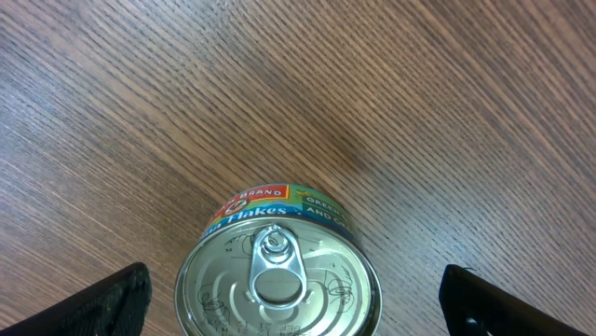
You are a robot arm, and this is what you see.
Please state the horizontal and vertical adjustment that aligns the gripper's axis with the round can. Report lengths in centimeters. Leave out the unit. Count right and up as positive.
(-0.6, -0.9)

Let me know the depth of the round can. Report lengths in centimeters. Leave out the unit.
10.7

